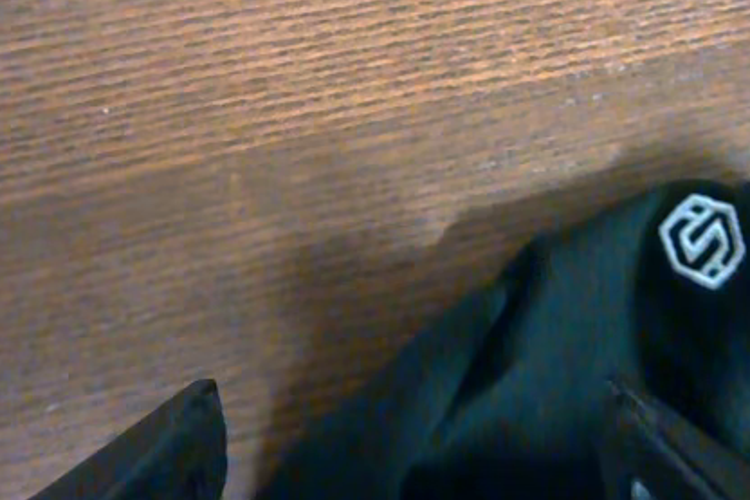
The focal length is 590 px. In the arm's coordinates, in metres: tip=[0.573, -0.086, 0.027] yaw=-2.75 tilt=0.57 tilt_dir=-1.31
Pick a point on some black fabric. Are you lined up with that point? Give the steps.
Black fabric: at (460, 443)
Spot straight below the gripper: (402, 386)
Gap right in the image ≈ 0.012 m
Gap up in the image ≈ -0.013 m
Image right, in the arm's axes = (cos(yaw), sin(yaw)) = (cos(-2.75), sin(-2.75)) = (-0.924, -0.382)
Image up, in the arm's axes = (-sin(yaw), cos(yaw)) = (0.382, -0.924)
Move = gap right * image right + gap up * image up = 0.012 * (-0.924, -0.382) + (-0.013) * (0.382, -0.924) = (-0.016, 0.007) m
Target = tip + move = (0.573, -0.086) + (-0.016, 0.007) = (0.557, -0.079) m
Distance to move = sqrt((-0.016)^2 + 0.007^2) = 0.017 m
Lined up (within 0.02 m)? 0.017 < 0.02, so yes
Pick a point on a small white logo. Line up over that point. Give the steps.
Small white logo: at (700, 237)
Spot straight below the gripper: (402, 386)
Gap right in the image ≈ 0.061 m
Gap up in the image ≈ 0.030 m
Image right, in the arm's axes = (cos(yaw), sin(yaw)) = (cos(-2.75), sin(-2.75)) = (-0.924, -0.382)
Image up, in the arm's axes = (-sin(yaw), cos(yaw)) = (0.382, -0.924)
Move = gap right * image right + gap up * image up = 0.061 * (-0.924, -0.382) + 0.030 * (0.382, -0.924) = (-0.045, -0.051) m
Target = tip + move = (0.573, -0.086) + (-0.045, -0.051) = (0.528, -0.137) m
Distance to move = sqrt((-0.045)^2 + (-0.051)^2) = 0.068 m
Lined up before moving (within 0.02 m)? 0.068 >= 0.02, so no
